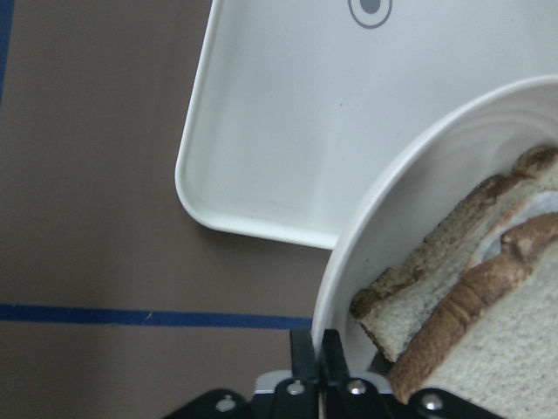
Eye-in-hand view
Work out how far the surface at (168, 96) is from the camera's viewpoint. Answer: About 24.1 cm.
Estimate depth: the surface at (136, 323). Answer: It's about 25.7 cm away.
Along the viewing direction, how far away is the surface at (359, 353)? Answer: About 19.7 cm from the camera.
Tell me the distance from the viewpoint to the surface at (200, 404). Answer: About 10.5 cm from the camera.
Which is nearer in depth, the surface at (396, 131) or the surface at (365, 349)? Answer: the surface at (365, 349)
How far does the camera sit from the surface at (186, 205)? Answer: Somewhere near 24.4 cm.
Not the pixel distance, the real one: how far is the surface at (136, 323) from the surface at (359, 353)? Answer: 14.4 cm
